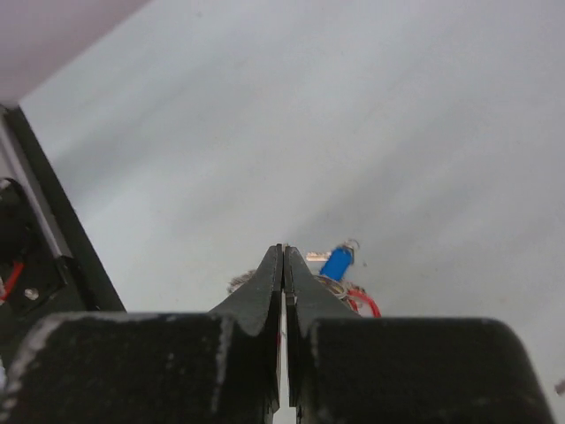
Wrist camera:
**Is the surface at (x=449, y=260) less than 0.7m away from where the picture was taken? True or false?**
true

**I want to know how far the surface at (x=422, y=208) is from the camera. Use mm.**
Close to 374mm.

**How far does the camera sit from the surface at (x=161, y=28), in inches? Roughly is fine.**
The surface at (x=161, y=28) sits about 22in away.

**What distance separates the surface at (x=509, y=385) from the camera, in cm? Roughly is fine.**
It's roughly 3cm from the lens.

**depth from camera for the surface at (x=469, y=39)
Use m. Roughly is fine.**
It's 0.43m away.

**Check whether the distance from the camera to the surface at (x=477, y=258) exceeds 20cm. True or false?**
true

